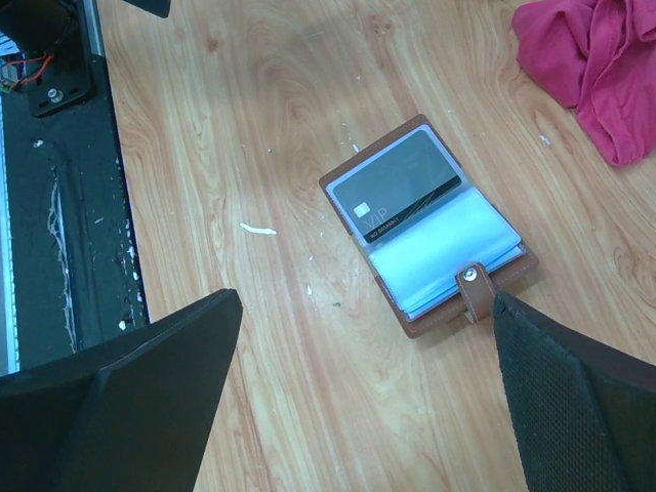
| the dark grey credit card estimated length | 8.8 centimetres |
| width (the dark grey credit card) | 5.6 centimetres |
